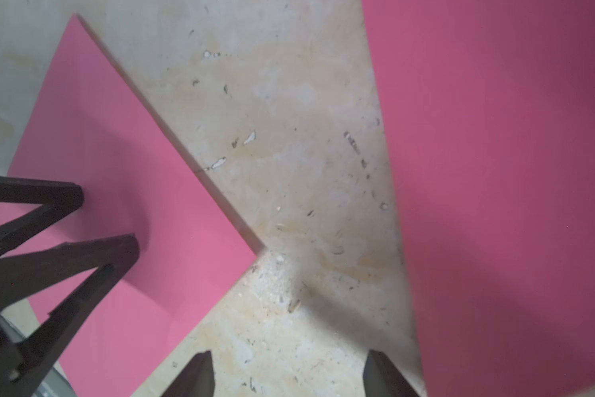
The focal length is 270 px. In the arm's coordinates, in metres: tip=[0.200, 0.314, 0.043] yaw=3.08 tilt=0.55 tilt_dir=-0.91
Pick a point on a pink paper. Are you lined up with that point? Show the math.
Pink paper: at (93, 142)
Going straight down, the gripper lands at: (317, 318)
Gap right in the image ≈ -0.145 m
Gap up in the image ≈ 0.082 m
Image right, in the arm's axes = (cos(yaw), sin(yaw)) = (cos(3.08), sin(3.08)) = (-0.998, 0.062)
Image up, in the arm's axes = (-sin(yaw), cos(yaw)) = (-0.062, -0.998)
Move = gap right * image right + gap up * image up = -0.145 * (-0.998, 0.062) + 0.082 * (-0.062, -0.998) = (0.140, -0.091) m
Goal = tip + move = (0.200, 0.314) + (0.140, -0.091) = (0.340, 0.223) m
Distance to move = sqrt(0.140^2 + (-0.091)^2) = 0.167 m
Lined up (within 0.02 m)? 0.167 >= 0.02, so no
